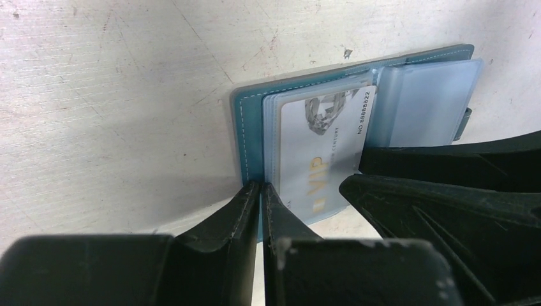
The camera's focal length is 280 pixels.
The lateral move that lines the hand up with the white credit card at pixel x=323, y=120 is 3.2 cm right.
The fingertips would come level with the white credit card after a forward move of 2.0 cm.
